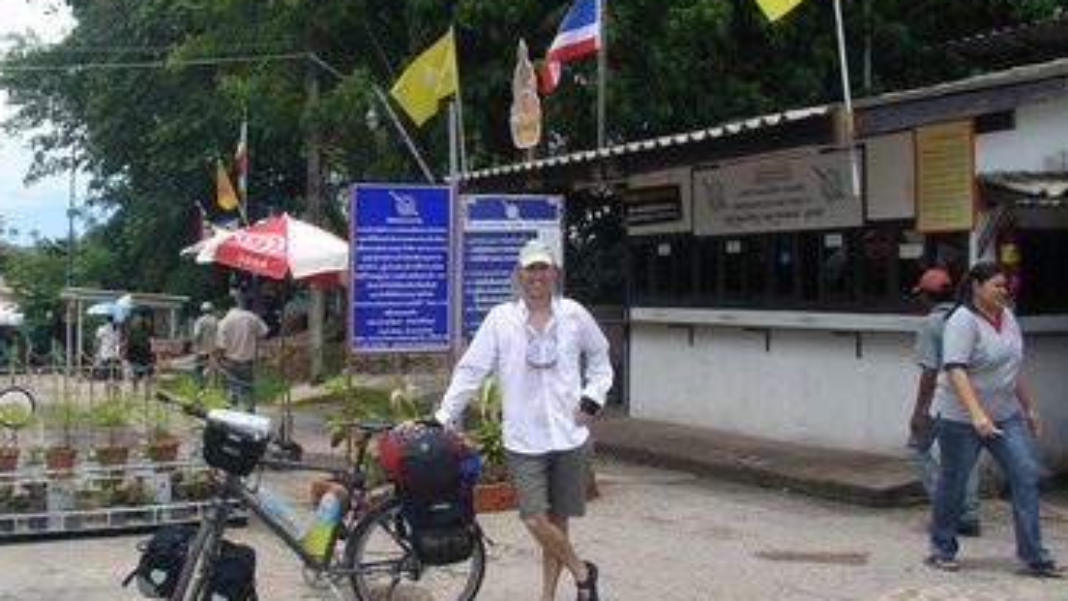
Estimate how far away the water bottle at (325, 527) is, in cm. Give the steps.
Endpoints: (339, 488), (311, 556)
Real size ≈ 33.7 cm
Size in pixels = √((339 − 311)² + (556 − 488)²) = 74 px
Focal length ≈ 1390 px
Depth = focal length × real size ÷ size in pixels = 1390 × 33.7 ÷ 74 = 633.0 cm
